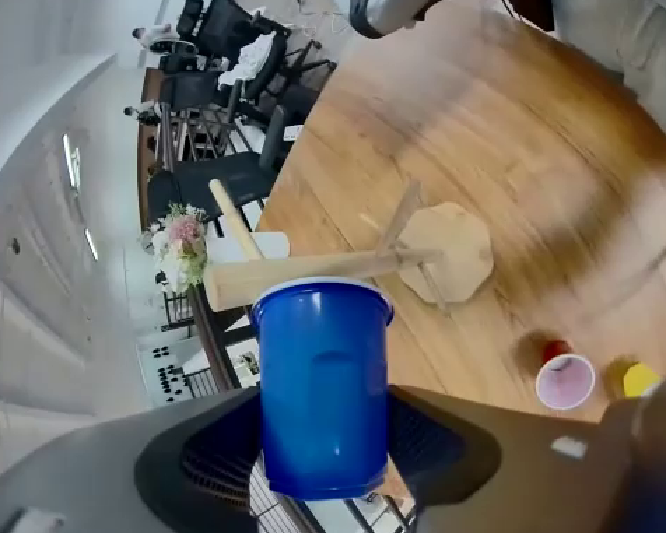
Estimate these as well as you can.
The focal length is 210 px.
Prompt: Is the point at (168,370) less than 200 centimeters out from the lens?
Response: Nope.

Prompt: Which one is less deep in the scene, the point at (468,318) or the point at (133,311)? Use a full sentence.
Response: The nearer to the camera, of the point at (468,318) and the point at (133,311), is the point at (468,318).

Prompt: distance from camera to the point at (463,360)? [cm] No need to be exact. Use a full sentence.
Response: Measured from the camera, the point at (463,360) is 30 centimeters away.

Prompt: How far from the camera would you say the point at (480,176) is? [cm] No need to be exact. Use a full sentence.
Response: The camera sees the point at (480,176) at a depth of 27 centimeters.

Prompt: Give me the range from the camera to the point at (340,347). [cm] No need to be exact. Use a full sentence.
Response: The point at (340,347) sits 7 centimeters from the camera.

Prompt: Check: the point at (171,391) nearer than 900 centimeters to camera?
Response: Yep.

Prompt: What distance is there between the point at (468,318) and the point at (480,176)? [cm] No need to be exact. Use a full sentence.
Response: A straight line from the point at (468,318) to the point at (480,176) would be 22 centimeters long.

